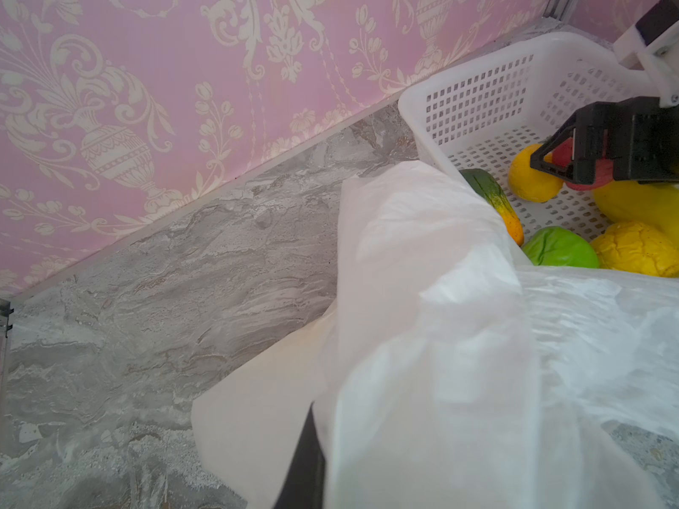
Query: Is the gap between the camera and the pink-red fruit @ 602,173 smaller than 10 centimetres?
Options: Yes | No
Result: No
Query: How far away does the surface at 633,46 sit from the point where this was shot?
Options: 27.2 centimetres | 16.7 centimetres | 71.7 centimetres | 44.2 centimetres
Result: 27.2 centimetres
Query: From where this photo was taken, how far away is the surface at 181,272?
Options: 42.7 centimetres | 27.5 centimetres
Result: 42.7 centimetres
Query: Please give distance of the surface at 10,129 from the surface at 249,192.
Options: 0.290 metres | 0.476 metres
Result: 0.290 metres
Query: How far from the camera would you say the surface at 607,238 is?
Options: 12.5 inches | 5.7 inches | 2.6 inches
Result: 12.5 inches
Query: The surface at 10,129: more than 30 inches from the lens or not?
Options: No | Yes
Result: No
